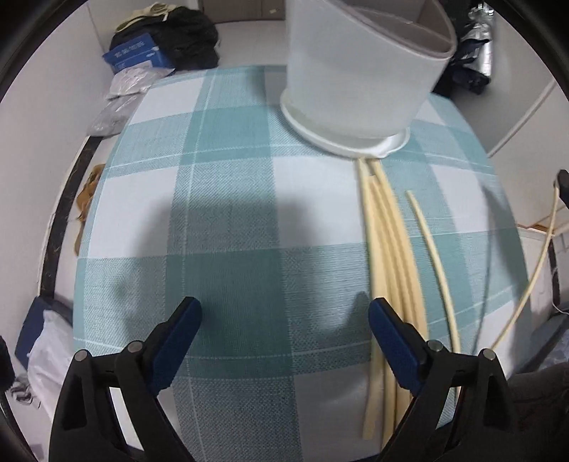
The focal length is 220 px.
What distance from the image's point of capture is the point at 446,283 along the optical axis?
120 millimetres

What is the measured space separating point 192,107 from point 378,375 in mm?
253

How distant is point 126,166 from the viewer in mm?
139

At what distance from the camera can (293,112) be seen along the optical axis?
0.133 m

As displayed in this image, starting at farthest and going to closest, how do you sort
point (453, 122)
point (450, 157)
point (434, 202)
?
1. point (453, 122)
2. point (450, 157)
3. point (434, 202)

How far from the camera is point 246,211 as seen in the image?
13.1 centimetres

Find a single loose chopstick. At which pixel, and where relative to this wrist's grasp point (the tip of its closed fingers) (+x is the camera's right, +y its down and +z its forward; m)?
(435, 256), offset (0.103, -0.025, -0.007)

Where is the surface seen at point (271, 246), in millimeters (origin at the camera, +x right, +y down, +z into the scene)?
(-7, 2, 124)

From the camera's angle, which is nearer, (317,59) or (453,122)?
(317,59)

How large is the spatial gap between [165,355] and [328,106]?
0.149m

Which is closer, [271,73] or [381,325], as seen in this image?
[381,325]

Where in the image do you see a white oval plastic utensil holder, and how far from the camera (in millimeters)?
[355, 78], 84 millimeters

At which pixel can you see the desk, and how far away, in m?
(227, 220), 0.128 m

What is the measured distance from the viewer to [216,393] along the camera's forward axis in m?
0.094

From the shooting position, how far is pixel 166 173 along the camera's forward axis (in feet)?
0.451

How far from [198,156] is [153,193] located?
0.140 ft

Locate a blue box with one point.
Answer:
(133, 55)

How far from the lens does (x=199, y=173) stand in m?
0.139

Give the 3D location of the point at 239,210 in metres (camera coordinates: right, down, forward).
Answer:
(-0.027, -0.019, 0.131)

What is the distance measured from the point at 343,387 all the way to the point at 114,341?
14.1cm

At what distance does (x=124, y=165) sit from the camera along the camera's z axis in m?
0.139

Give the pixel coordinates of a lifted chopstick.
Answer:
(538, 266)
